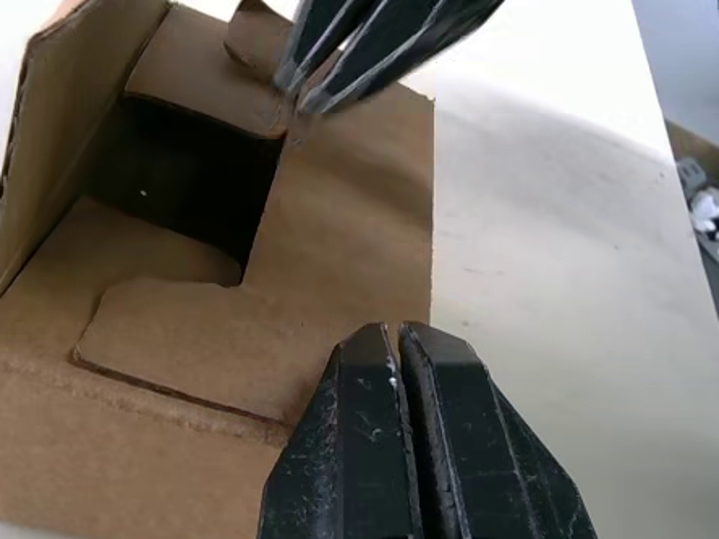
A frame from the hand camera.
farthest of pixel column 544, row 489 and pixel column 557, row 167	Pixel column 557, row 167
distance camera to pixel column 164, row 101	4.7 in
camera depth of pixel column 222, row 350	3.5 in
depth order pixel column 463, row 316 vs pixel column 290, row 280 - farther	Pixel column 463, row 316
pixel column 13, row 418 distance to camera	3.5 in
